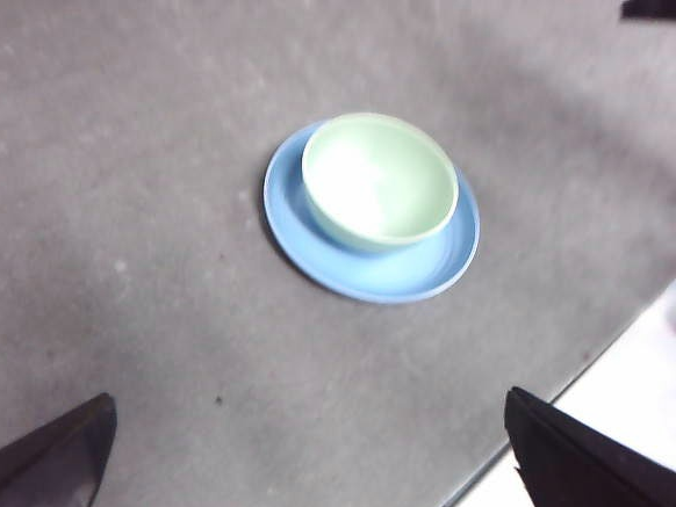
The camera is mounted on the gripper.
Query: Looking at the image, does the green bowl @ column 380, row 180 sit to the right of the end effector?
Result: Yes
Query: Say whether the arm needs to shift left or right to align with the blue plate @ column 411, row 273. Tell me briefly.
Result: My answer: right.
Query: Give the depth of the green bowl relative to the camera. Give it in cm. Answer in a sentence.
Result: The green bowl sits about 51.3 centimeters away.
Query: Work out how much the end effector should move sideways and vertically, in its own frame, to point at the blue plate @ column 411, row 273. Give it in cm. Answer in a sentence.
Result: Move the gripper 8.6 centimeters right and 8.8 centimeters down.
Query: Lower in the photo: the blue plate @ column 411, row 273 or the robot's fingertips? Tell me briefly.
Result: The robot's fingertips are lower in the photo.
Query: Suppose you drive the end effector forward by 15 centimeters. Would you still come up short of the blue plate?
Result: Yes
